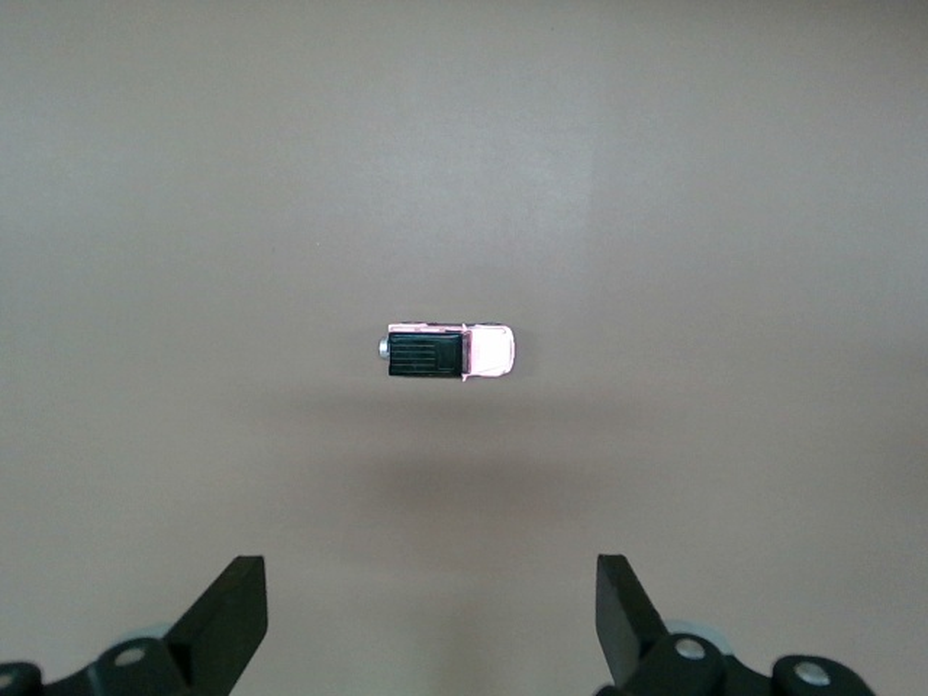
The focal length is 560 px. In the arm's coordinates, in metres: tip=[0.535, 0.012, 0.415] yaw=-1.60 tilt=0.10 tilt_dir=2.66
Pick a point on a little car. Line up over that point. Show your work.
Little car: pixel (466, 351)
Spot straight below the gripper: (474, 348)
Offset right in the picture ≈ -0.008 m
Offset up in the picture ≈ -0.002 m
Picture right, in the arm's axes = (cos(yaw), sin(yaw)) = (cos(-1.60), sin(-1.60)) = (-0.029, -1.000)
Picture up, in the arm's axes = (-sin(yaw), cos(yaw)) = (1.000, -0.029)
Move = offset right × picture right + offset up × picture up = -0.008 × (-0.029, -1.000) + (-0.002) × (1.000, -0.029) = (-0.002, 0.008) m
New position = tip + move = (0.535, 0.012) + (-0.002, 0.008) = (0.533, 0.020) m
Distance to move = √((-0.002)² + 0.008²) = 0.008 m
Lined up to begin with (within 0.02 m)? 0.008 < 0.02, so yes
